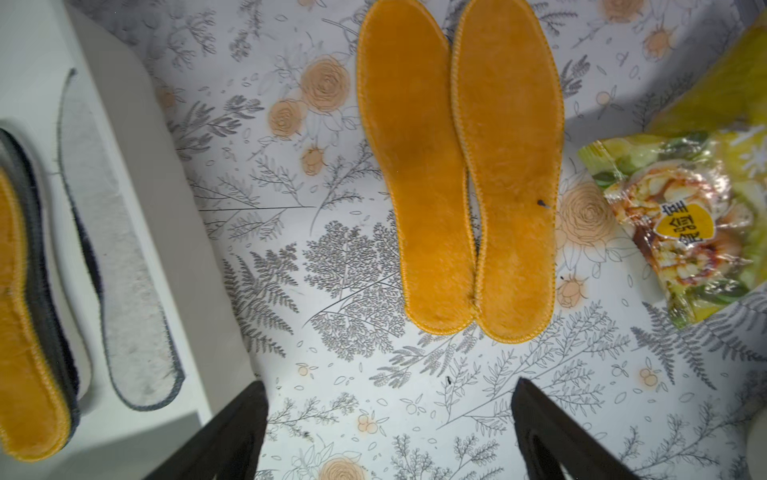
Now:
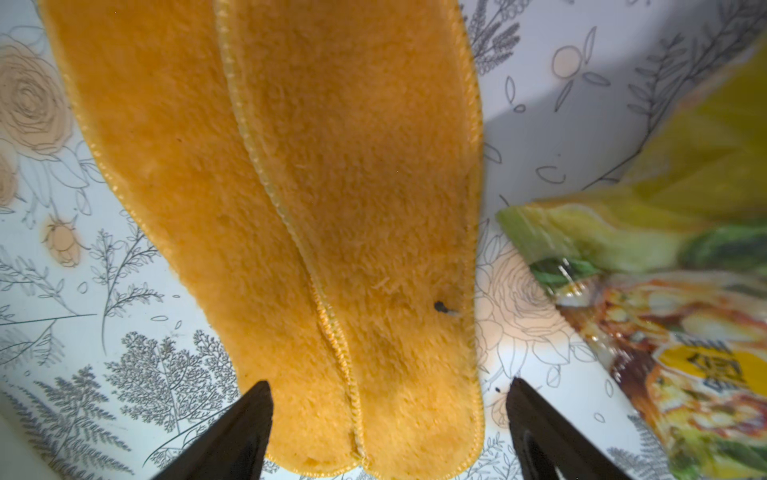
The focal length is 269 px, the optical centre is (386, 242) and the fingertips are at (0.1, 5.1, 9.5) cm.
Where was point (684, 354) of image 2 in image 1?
[668, 221]
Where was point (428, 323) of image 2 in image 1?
[533, 213]
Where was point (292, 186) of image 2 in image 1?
[473, 133]
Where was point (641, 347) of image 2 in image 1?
[647, 225]
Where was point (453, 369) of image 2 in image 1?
[543, 245]
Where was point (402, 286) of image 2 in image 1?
[521, 191]
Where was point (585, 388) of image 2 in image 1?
[615, 280]
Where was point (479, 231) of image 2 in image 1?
[557, 175]
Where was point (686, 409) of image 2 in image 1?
[673, 267]
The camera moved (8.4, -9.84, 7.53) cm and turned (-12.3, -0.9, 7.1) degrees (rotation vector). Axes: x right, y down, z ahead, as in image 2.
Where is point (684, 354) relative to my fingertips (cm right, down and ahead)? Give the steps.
Match in image 1: (668, 221)
Lens distortion: small
Without the rotation = (668, 221) rotated by (12.3, 0.9, -7.1) degrees = (685, 122)
Disparity in y = 122 - 354 = -232 px
Pixels from centre = 122 - 242 = -120 px
Depth = (focal length * move down - pixels from centre * move ahead) / disparity = (269 * (-9.84) - (-120) * 7.53) / (-232) = (-2646.96 - (-903.6)) / (-232) = -1743.36 / (-232) = 7.5 cm
Right of the camera ~ 8.4 cm
Down from the camera ~ 2.9 cm
Offset = (right, down, depth) - fingertips = (8.4, 2.9, 7.5) - (0.1, 5.1, 9.5) = (8.3, -2.2, -2.0) cm
Would the fingertips close on that exact spot? no
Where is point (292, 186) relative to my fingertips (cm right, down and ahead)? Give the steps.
Match in image 1: (473, 133)
Lens distortion: small
Without the rotation = (473, 133) rotated by (12.3, 0.9, -7.1) degrees = (469, 45)
Disparity in x = 469 - 292 = 177 px
Pixels from centre = 469 - 386 = 83 px
Depth = (focal length * move right - pixels from centre * move ahead) / disparity = (269 * 8.4 - 83 * 7.53) / 177 = (2259.6 - 624.99) / 177 = 1634.61 / 177 = 9.2 cm
Right of the camera = (x - centre x) * depth / focal length = (292 - 386) * 9.2 / 269 = -3.2 cm
Down from the camera = (y - centre y) * depth / focal length = (186 - 242) * 9.2 / 269 = -1.9 cm
Offset = (right, down, depth) - fingertips = (-3.2, -1.9, 9.2) - (0.1, 5.1, 9.5) = (-3.3, -7.0, -0.3) cm
Would the fingertips close on that exact spot? no
